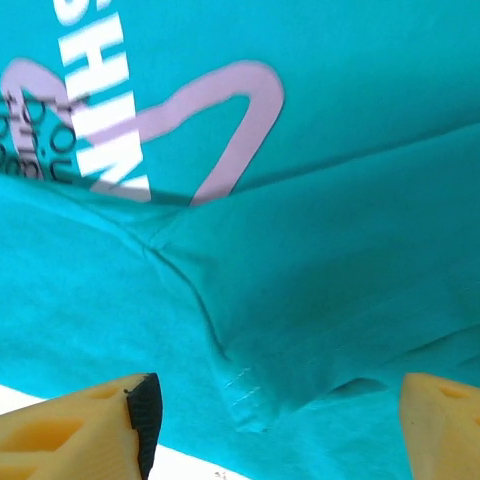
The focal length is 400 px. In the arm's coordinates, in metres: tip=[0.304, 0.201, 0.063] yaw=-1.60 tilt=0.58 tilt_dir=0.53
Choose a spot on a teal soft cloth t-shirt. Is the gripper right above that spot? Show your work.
Teal soft cloth t-shirt: pixel (389, 157)
Spot straight below the gripper: (316, 356)
Error right in the image ≈ 0.024 m
Error up in the image ≈ 0.065 m
Image right, in the arm's axes = (cos(yaw), sin(yaw)) = (cos(-1.60), sin(-1.60)) = (-0.029, -1.000)
Image up, in the arm's axes = (-sin(yaw), cos(yaw)) = (1.000, -0.029)
Move = error right × image right + error up × image up = 0.024 × (-0.029, -1.000) + 0.065 × (1.000, -0.029) = (0.064, -0.026) m
Target = tip + move = (0.304, 0.201) + (0.064, -0.026) = (0.368, 0.175) m
Distance to move = √(0.064² + (-0.026)²) = 0.069 m
Lined up (within 0.02 m)? 0.069 ≥ 0.02, so no
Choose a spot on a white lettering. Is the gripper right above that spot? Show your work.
White lettering: pixel (95, 77)
Spot straight below the gripper: (316, 356)
Error right in the image ≈ -0.096 m
Error up in the image ≈ 0.108 m
Image right, in the arm's axes = (cos(yaw), sin(yaw)) = (cos(-1.60), sin(-1.60)) = (-0.029, -1.000)
Image up, in the arm's axes = (-sin(yaw), cos(yaw)) = (1.000, -0.029)
Move = error right × image right + error up × image up = -0.096 × (-0.029, -1.000) + 0.108 × (1.000, -0.029) = (0.111, 0.093) m
Target = tip + move = (0.304, 0.201) + (0.111, 0.093) = (0.415, 0.294) m
Distance to move = √(0.111² + 0.093²) = 0.145 m
Lined up (within 0.02 m)? 0.145 ≥ 0.02, so no
